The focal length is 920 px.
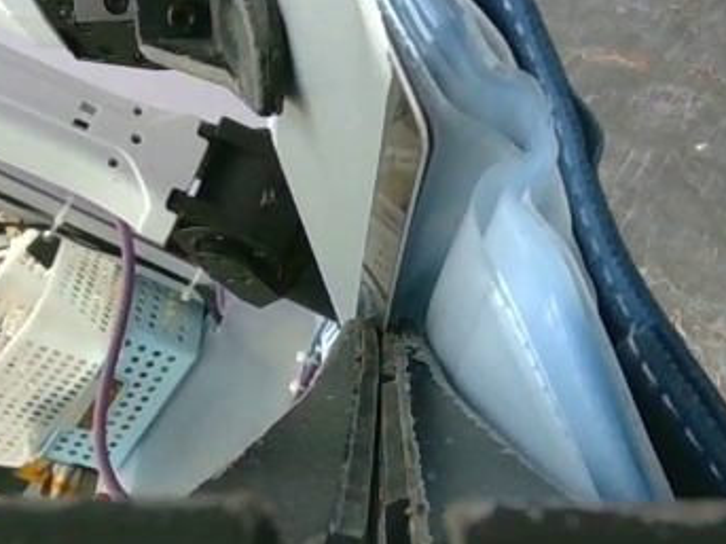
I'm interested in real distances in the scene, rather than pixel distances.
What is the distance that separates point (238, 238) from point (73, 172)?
0.320 ft

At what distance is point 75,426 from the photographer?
927 mm

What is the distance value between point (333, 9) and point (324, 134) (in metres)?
0.023

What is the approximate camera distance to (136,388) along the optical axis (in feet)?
2.971

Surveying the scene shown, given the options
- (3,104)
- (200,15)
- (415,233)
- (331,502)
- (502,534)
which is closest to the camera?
(502,534)

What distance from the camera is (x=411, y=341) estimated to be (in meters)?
0.129

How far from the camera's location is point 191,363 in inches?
35.48

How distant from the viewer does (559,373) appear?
0.101 meters

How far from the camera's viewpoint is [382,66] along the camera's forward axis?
0.376 feet

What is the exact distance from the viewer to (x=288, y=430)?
0.098m

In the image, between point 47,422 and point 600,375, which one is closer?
point 600,375

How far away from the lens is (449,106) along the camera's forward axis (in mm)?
112

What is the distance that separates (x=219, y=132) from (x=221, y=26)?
1.119ft

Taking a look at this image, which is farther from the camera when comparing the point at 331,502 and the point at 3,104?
the point at 3,104

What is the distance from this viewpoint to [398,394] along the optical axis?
0.355ft

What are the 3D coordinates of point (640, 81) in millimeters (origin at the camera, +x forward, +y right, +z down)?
(446, 138, -95)

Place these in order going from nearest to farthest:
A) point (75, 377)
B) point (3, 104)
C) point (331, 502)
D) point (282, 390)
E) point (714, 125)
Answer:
point (331, 502), point (714, 125), point (3, 104), point (282, 390), point (75, 377)

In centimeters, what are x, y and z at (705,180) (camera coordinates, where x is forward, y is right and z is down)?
(37.0, 14.1, -3.8)

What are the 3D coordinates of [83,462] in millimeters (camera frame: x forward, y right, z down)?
(955, -286, 194)

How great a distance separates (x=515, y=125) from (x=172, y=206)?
40.7 centimetres

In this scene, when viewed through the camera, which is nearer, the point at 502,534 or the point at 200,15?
the point at 502,534

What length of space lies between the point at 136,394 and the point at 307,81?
80.8 centimetres

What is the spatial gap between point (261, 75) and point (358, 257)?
0.113ft
